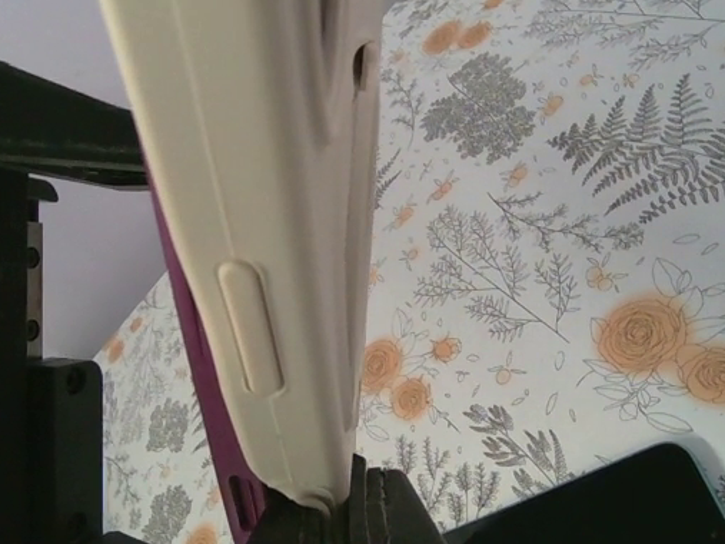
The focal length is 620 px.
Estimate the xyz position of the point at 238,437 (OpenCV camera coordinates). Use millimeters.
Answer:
(-16, 21, 76)

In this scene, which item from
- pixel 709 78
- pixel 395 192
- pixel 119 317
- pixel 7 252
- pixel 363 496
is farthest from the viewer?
pixel 119 317

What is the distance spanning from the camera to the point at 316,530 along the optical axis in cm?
7.4

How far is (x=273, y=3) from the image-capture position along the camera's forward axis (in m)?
0.044

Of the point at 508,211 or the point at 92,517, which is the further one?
the point at 508,211

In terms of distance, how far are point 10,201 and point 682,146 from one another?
0.349m

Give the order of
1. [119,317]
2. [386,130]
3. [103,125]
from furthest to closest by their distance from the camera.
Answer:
[119,317]
[386,130]
[103,125]

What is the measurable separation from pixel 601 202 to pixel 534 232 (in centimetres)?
4.3

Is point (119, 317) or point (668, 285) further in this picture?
point (119, 317)

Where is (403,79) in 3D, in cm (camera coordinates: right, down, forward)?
(3.8, -18.1, 58.5)

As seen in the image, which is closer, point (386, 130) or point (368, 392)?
point (368, 392)

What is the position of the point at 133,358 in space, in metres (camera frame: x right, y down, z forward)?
(-0.251, 0.094, 0.656)

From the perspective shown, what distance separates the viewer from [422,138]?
0.522 metres

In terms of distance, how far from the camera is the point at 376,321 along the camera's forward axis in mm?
449

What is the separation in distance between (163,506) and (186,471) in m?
0.034

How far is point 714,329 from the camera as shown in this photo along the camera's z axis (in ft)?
0.984

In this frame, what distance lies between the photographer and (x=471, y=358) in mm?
381

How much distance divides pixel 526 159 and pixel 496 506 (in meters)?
0.234

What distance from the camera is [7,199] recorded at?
0.146 meters

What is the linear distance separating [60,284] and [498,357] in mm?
576

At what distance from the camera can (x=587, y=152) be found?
40.3cm

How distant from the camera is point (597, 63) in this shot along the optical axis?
17.18 inches

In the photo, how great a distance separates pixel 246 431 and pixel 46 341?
31.21 inches
